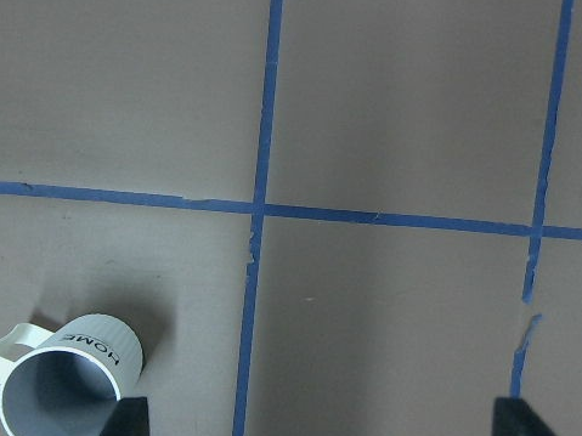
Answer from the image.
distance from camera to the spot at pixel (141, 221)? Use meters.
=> 0.471 meters
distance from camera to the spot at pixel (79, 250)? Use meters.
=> 0.470 meters
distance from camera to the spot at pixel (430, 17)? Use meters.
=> 0.469 meters
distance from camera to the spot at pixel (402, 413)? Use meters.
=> 0.504 meters
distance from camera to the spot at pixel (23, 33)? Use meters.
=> 0.448 meters
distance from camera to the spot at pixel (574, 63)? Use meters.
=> 0.481 meters
